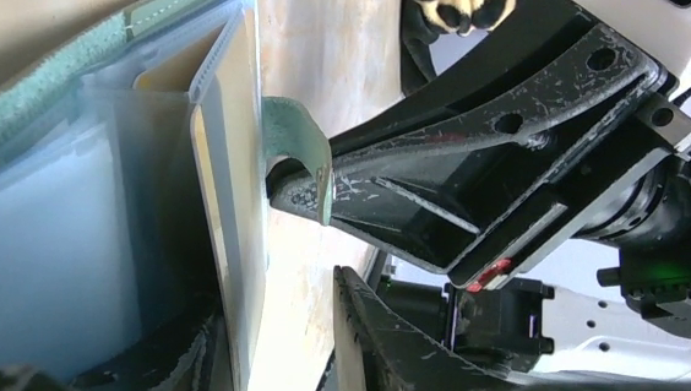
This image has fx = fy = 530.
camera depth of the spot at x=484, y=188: 203 mm
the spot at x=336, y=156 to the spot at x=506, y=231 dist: 72 mm
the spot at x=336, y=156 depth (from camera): 176 mm
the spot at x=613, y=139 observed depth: 190 mm
